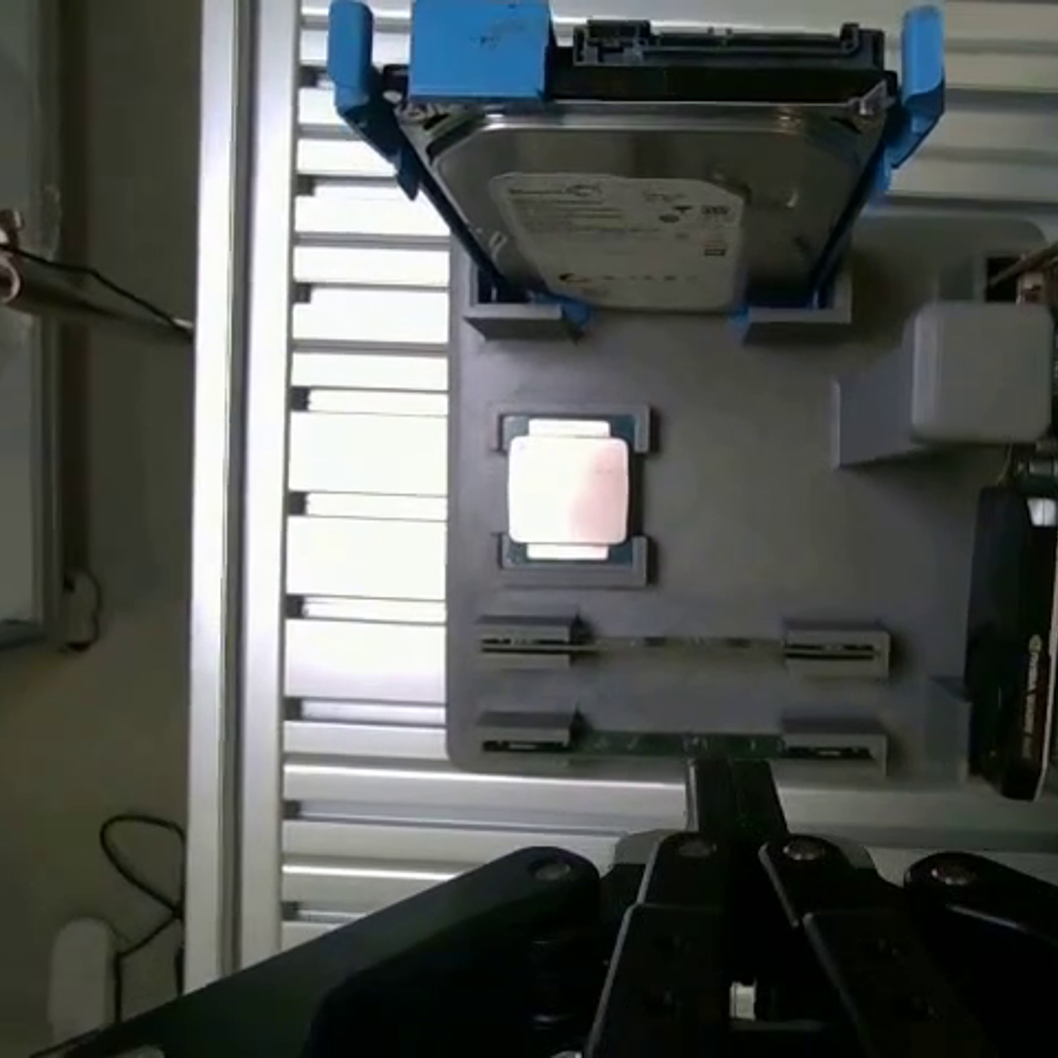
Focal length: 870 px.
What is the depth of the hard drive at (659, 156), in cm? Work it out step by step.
Real size ≈ 11.2 cm
Endpoints: (379, 151), (901, 162)
Apparent size = √((901 - 379)² + (162 - 151)²) = 522 px
Depth = focal length · real size / apparent size = 870 · 11.2 / 522 = 18.7 cm
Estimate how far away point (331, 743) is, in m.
0.334
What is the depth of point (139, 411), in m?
1.183
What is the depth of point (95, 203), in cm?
116.7
